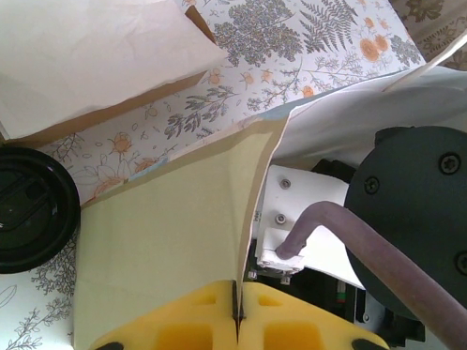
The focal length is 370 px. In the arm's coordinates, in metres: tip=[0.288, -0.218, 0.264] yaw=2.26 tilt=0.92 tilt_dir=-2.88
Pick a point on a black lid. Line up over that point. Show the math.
Black lid: at (8, 212)
Where the gripper would land: (92, 301)
Error right in the picture ≈ -0.070 m
Error up in the picture ≈ 0.063 m
Picture right, in the arm's axes = (cos(yaw), sin(yaw)) = (cos(2.26), sin(2.26)) = (-0.636, 0.772)
Picture up, in the arm's axes = (-sin(yaw), cos(yaw)) = (-0.772, -0.636)
Move = error right × picture right + error up × picture up = -0.070 × (-0.636, 0.772) + 0.063 × (-0.772, -0.636) = (-0.004, -0.094) m
New position = tip + move = (0.288, -0.218) + (-0.004, -0.094) = (0.284, -0.312) m
Length of the move = √((-0.004)² + (-0.094)²) = 0.094 m
Already lined up (within 0.02 m)? 0.094 ≥ 0.02, so no
